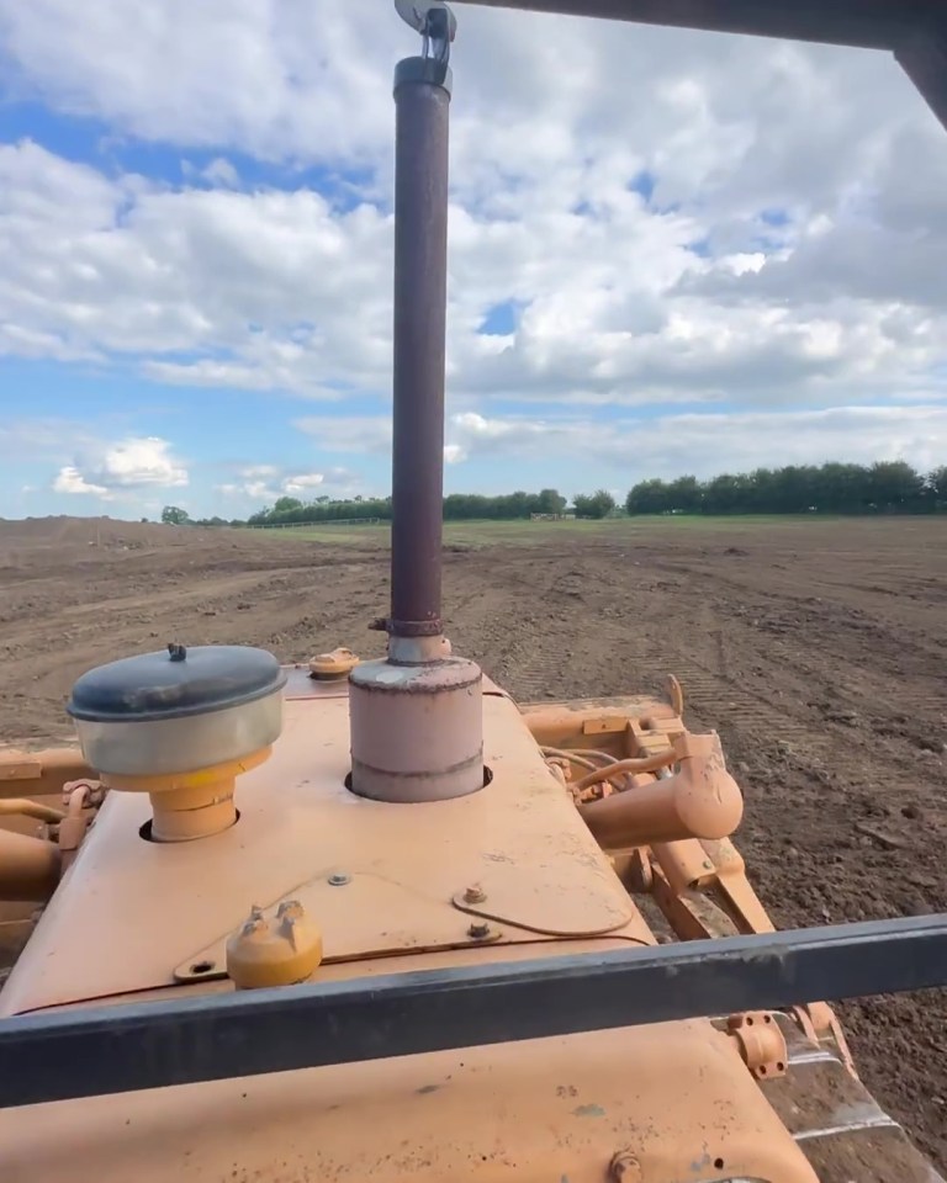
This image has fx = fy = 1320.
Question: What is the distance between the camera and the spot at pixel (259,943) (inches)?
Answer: Around 78.9in.

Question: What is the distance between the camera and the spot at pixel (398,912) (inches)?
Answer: Around 80.5in.

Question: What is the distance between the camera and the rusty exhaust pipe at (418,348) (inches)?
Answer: Around 81.9in.

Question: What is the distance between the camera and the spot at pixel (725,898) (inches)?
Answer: Around 87.2in.

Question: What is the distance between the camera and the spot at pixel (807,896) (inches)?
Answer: Around 94.4in.

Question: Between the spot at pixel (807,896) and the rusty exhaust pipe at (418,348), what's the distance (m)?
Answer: roughly 1.204m

